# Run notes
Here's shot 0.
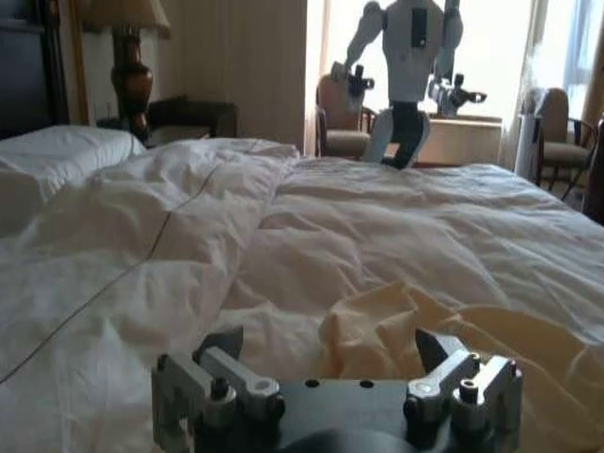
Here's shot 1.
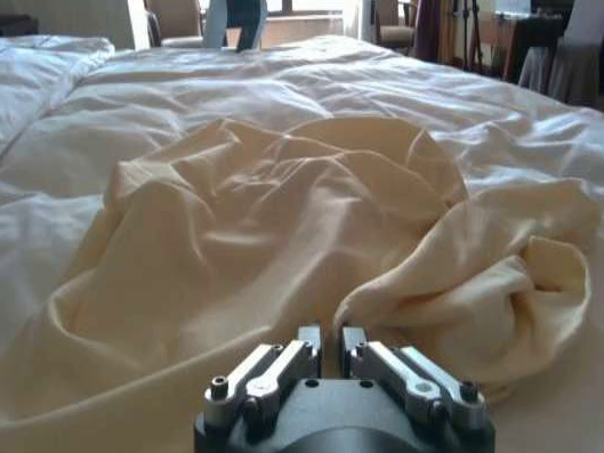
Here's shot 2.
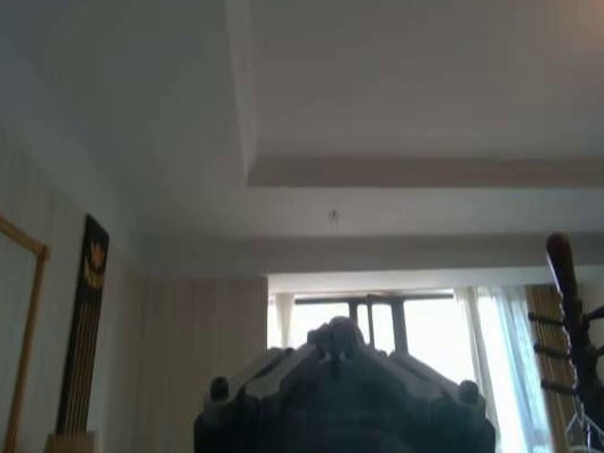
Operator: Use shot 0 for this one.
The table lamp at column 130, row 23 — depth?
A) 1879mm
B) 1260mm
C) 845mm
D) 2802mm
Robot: A
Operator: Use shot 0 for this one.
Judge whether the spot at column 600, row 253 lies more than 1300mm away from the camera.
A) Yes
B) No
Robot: B
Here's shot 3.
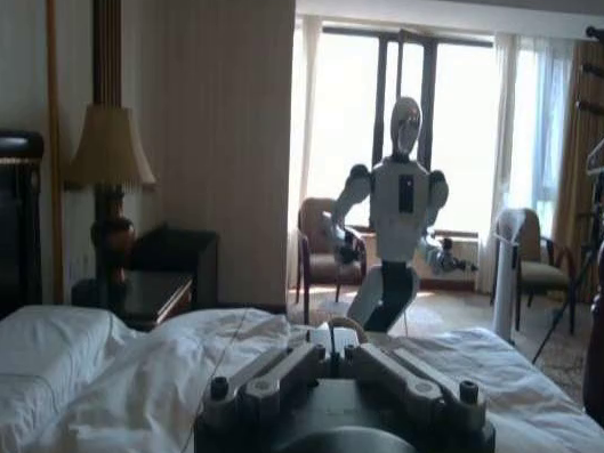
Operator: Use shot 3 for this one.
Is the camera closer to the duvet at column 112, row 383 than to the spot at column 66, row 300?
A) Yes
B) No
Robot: A
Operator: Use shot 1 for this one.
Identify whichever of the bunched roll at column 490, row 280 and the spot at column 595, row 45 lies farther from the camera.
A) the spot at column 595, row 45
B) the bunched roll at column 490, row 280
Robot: A
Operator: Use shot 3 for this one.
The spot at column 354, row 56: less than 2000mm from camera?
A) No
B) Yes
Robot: A
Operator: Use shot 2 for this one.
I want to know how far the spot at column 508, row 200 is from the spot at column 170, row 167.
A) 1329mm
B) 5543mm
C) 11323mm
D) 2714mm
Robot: D
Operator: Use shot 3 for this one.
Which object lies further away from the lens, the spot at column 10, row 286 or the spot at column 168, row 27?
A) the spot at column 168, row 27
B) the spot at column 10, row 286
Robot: A
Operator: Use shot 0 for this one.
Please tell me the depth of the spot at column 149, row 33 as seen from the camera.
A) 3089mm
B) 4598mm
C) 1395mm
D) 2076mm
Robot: D
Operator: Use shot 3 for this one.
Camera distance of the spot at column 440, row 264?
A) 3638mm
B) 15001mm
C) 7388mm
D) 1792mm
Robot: D
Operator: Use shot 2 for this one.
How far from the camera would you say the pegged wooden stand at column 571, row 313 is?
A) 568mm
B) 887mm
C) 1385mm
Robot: C
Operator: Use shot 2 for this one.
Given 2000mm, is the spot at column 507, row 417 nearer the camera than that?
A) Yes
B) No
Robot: B
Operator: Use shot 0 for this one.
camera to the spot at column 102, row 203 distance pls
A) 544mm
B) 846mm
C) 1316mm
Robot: B
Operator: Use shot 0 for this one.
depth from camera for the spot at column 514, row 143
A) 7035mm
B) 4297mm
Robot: B
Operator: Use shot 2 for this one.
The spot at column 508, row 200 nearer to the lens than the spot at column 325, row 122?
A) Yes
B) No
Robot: B
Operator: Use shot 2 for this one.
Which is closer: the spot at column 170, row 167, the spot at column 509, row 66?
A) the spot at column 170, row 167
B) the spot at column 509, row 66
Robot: B
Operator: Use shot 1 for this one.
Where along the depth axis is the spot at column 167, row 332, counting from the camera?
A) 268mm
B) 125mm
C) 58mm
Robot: A
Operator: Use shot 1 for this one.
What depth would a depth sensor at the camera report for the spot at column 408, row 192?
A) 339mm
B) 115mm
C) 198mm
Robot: A
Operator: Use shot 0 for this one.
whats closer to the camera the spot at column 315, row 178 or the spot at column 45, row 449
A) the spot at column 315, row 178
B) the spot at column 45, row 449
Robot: B
